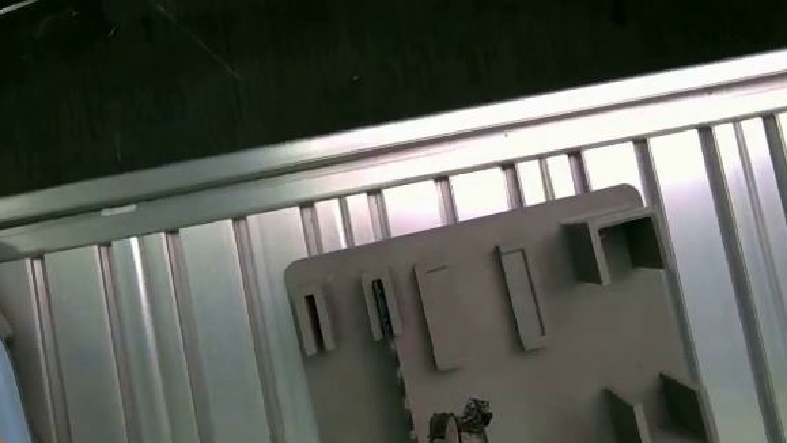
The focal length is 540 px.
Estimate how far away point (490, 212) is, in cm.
31.0
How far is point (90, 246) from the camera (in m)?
0.31
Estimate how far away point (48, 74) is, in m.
1.10
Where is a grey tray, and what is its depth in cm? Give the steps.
Pixel: (532, 310)
Endpoints: (321, 432), (683, 349)
Size in the image = √((683 − 321)² + (432 − 349)²) = 371 px
Physical size ≈ 20.8 cm
Distance = focal length × physical size ÷ size in the image = 540 × 20.8 ÷ 371 = 30.3 cm
